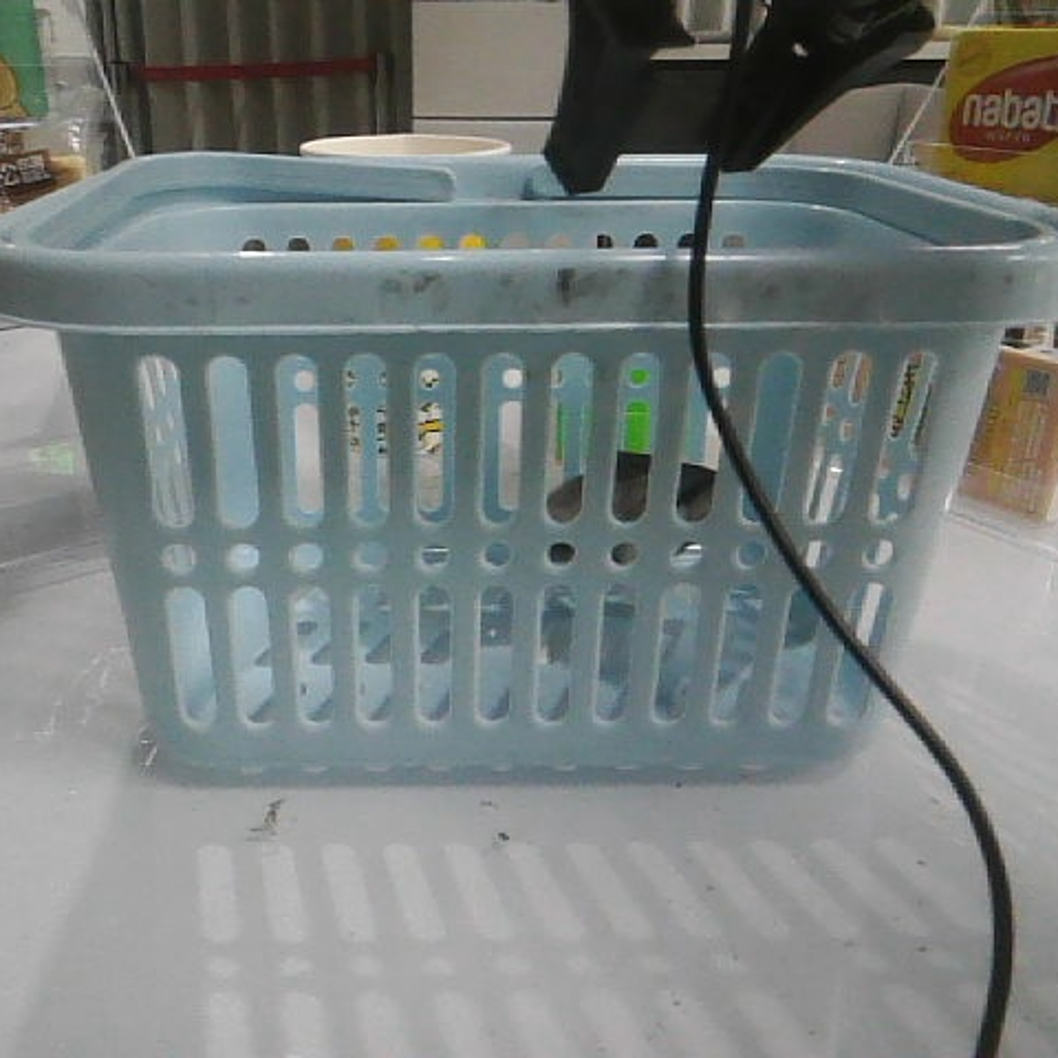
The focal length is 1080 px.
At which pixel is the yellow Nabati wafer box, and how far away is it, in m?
(1056, 113), 0.584 m
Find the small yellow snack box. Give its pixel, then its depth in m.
(1021, 441), 0.539 m
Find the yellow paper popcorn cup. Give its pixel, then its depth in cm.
(353, 148), 66.7 cm
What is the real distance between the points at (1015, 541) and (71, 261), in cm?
47.7
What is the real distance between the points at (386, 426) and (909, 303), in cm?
14.0
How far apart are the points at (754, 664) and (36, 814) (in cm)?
23.9
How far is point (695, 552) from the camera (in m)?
0.32
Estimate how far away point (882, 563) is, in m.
0.33
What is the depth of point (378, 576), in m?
0.33
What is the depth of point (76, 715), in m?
0.41
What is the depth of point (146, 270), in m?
0.27
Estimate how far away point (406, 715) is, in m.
0.35
